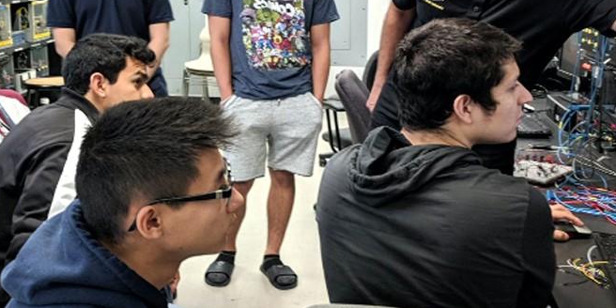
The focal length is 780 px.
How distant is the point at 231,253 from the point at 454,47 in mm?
2106

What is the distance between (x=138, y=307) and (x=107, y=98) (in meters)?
1.13

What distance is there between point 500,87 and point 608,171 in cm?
114

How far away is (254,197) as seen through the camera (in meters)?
4.81

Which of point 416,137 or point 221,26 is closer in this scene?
point 416,137

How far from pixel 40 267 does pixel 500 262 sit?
814mm

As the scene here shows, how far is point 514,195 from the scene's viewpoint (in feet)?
4.67

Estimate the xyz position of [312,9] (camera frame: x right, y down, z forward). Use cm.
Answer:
(2, -61, 328)

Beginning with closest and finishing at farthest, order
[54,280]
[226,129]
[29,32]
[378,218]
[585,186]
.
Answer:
[54,280] < [226,129] < [378,218] < [585,186] < [29,32]

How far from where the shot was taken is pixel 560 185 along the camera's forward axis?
2480 mm

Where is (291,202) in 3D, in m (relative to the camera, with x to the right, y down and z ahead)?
(-0.07, 0.21, 3.44)

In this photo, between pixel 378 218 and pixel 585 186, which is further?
pixel 585 186

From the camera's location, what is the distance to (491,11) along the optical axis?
2161 millimetres

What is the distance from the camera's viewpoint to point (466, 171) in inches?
57.5

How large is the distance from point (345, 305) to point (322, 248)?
1.32ft

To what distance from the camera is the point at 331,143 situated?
4515 mm

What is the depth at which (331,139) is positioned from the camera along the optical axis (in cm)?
457

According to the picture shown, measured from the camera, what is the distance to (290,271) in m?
3.44

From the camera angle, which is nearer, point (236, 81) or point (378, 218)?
point (378, 218)

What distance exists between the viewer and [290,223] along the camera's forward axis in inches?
169

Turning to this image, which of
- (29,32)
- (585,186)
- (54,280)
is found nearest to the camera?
(54,280)

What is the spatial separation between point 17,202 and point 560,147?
1.94m

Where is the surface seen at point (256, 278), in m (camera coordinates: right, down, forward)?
(-0.23, 0.56, 3.52)
